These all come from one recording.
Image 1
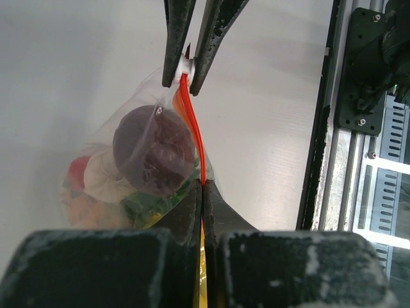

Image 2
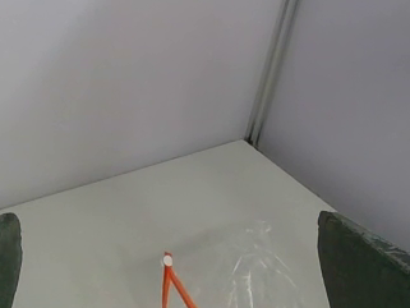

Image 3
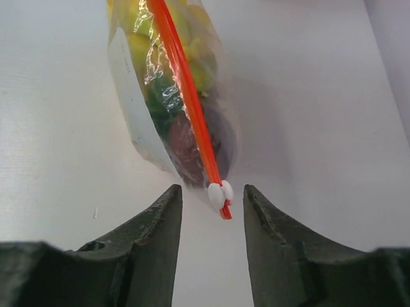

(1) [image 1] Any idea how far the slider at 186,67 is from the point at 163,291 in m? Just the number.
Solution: 0.110
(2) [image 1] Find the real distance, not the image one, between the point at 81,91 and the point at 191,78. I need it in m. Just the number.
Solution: 0.285
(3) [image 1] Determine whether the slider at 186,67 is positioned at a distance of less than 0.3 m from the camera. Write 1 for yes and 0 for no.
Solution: 1
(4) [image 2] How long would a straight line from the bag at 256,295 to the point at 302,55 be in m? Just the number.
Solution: 0.551
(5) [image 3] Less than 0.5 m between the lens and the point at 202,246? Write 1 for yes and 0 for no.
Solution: 1
